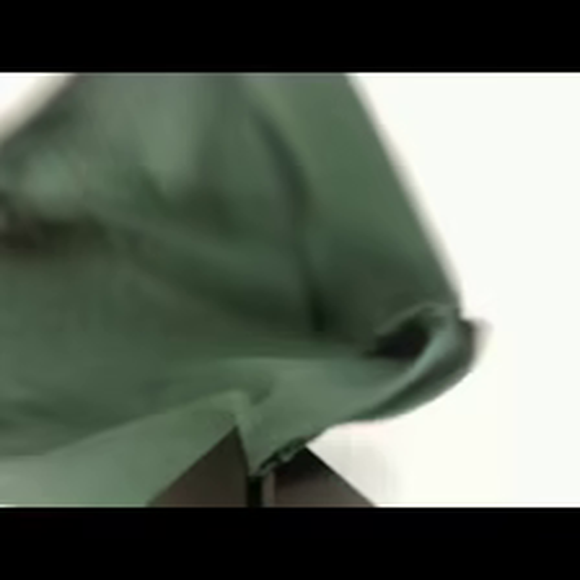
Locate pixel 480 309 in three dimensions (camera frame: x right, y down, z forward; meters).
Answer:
(0.128, -0.007, 0.333)

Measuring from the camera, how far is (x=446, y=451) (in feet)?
1.144

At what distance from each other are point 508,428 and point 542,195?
0.128 meters

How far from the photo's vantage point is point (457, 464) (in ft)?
1.134

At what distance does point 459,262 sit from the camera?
335 millimetres

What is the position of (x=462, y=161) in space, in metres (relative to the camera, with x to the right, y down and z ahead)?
(0.117, -0.089, 0.329)

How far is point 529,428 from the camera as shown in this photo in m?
0.326

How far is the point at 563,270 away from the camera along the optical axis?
0.310 metres

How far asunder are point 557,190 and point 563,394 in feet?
0.353

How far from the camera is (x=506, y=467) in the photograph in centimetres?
33.3

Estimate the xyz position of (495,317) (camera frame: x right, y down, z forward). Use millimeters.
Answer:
(135, -3, 329)

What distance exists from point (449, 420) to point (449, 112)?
0.174m

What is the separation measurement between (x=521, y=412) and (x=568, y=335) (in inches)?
1.93

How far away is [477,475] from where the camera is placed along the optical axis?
34.0cm

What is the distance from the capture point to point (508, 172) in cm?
31.9

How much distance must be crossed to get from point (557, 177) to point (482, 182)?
0.119 ft

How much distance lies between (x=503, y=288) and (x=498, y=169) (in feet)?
0.211

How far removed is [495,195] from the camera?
32.3cm
